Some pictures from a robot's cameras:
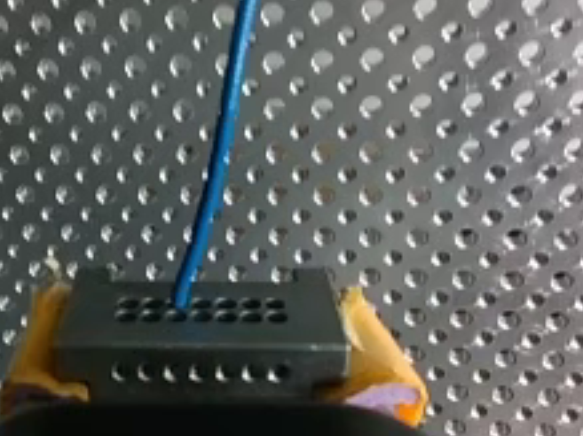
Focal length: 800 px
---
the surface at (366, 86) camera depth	33.7 centimetres
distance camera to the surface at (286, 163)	35.3 centimetres
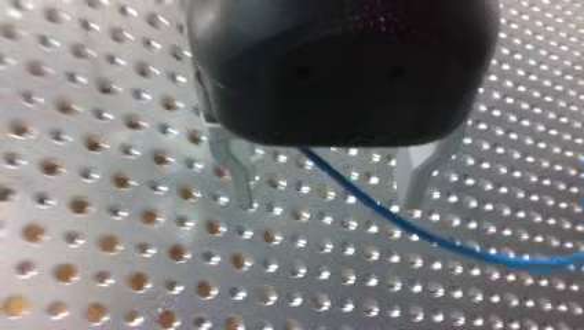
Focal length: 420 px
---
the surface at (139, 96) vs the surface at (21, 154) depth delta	2.7 centimetres
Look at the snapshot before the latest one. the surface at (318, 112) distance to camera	34.5 centimetres
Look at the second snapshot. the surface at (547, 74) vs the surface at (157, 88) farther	the surface at (547, 74)
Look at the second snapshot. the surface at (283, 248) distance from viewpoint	20.8 centimetres
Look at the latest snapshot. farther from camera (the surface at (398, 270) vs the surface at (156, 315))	the surface at (398, 270)
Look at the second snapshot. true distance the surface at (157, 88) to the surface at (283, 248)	10.0 centimetres
